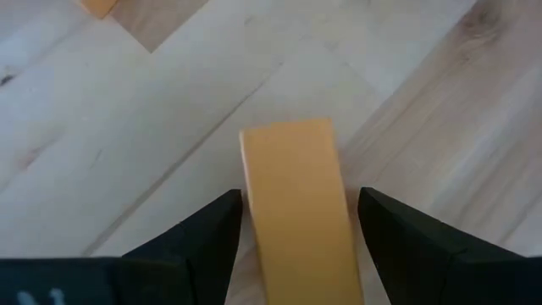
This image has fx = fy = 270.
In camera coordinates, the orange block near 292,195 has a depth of 3 inches.
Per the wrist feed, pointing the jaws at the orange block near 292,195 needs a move up.
